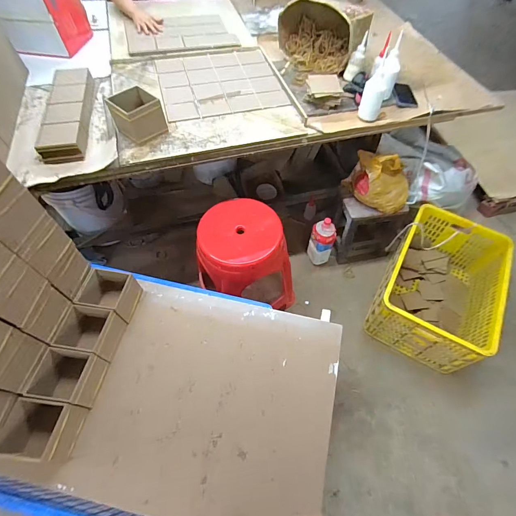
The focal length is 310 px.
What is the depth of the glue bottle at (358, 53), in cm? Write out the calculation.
Opposite edges: (368, 30), (347, 81)
Actual size ≈ 20.5 cm
Size in the image = √((368 - 347)² + (81 - 30)²) = 55 px
Depth = focal length · actual size / size in the image = 310 · 20.5 / 55 = 115.5 cm
